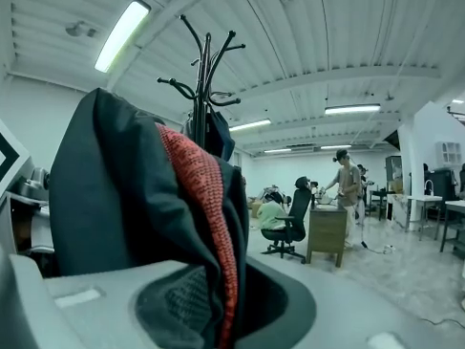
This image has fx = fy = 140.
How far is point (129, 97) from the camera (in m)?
2.42
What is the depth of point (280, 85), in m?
2.19
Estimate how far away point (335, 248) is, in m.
1.47
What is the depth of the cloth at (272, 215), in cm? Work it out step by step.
Real size ~ 40.0 cm
Endpoints: (257, 215), (285, 215)
Apparent size = 285 - 257 = 28 px
Depth = focal length * real size / apparent size = 140 * 40.0 / 28 = 200.0 cm
